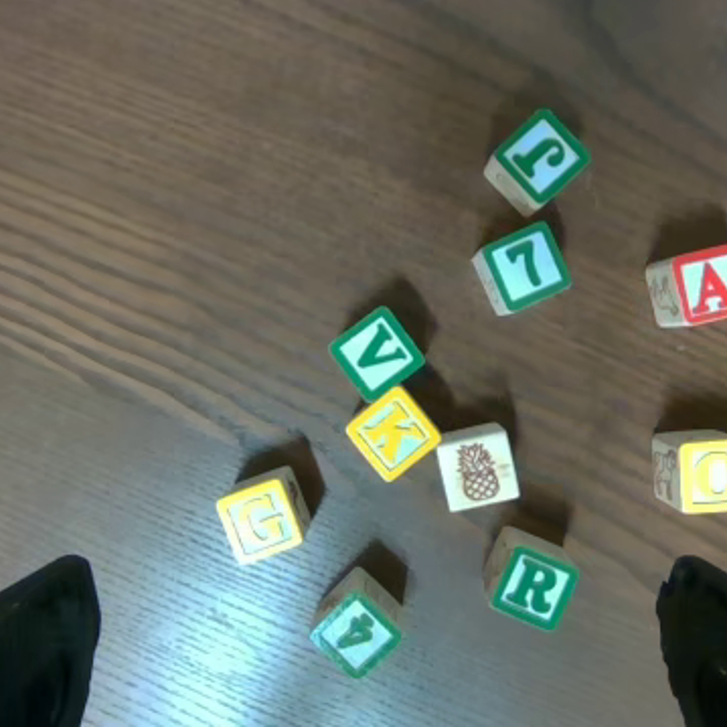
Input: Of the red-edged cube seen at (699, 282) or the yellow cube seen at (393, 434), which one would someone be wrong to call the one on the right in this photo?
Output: the yellow cube
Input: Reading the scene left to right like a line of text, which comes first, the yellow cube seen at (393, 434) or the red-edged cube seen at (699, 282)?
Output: the yellow cube
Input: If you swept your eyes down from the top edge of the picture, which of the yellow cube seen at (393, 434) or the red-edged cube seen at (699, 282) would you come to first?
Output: the red-edged cube
